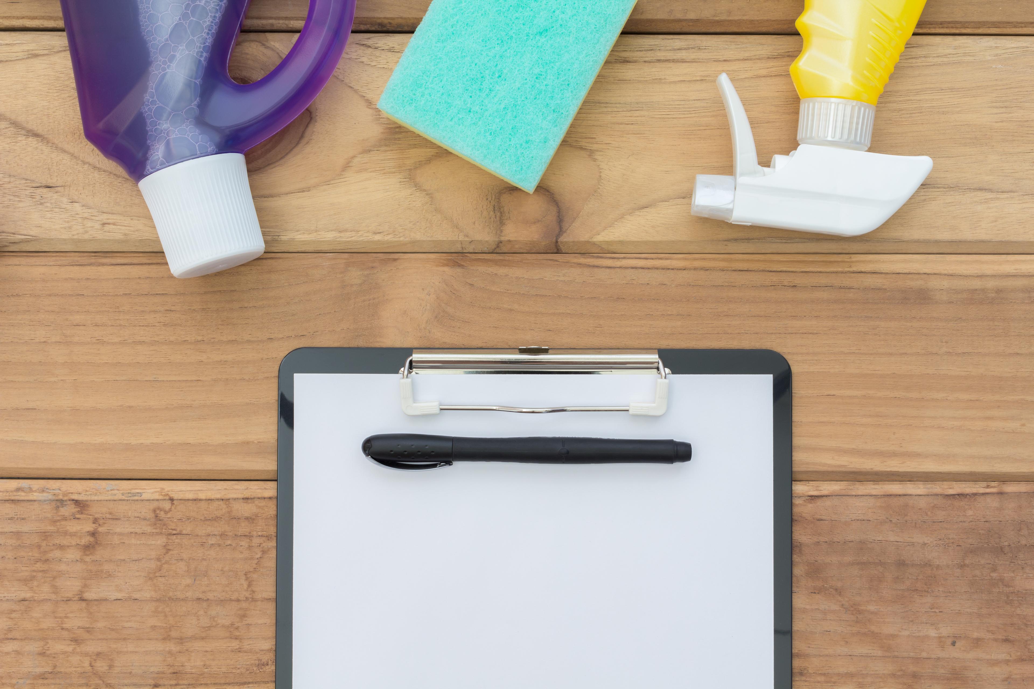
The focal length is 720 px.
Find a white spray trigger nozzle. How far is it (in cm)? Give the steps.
Pixel: (804, 183)
Edges: (699, 175), (914, 191)
Size in pixels = sqrt((914 - 699)**2 + (191 - 175)**2) = 216 px
Real size ~ 9.2 cm
Distance from the camera = focal length * real size / size in pixels = 720 * 9.2 / 216 = 30.7 cm
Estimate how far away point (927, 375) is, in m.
0.329
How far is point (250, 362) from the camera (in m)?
0.329
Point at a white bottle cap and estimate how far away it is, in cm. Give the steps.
Pixel: (204, 214)
Edges: (183, 161), (226, 267)
Size in pixels = sqrt((226 - 183)**2 + (267 - 161)**2) = 114 px
Real size ~ 4.7 cm
Distance from the camera = focal length * real size / size in pixels = 720 * 4.7 / 114 = 29.7 cm
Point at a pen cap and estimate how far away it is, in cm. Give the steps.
Pixel: (408, 447)
Edges: (363, 446), (452, 448)
Size in pixels = sqrt((452 - 363)**2 + (448 - 446)**2) = 89 px
Real size ~ 3.9 cm
Distance from the camera = focal length * real size / size in pixels = 720 * 3.9 / 89 = 31.6 cm
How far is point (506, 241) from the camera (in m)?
0.327
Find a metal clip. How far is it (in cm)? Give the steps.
Pixel: (531, 366)
Edges: (399, 374), (670, 372)
Size in pixels = sqrt((670 - 399)**2 + (374 - 372)**2) = 271 px
Real size ~ 12.1 cm
Distance from the camera = focal length * real size / size in pixels = 720 * 12.1 / 271 = 32.1 cm
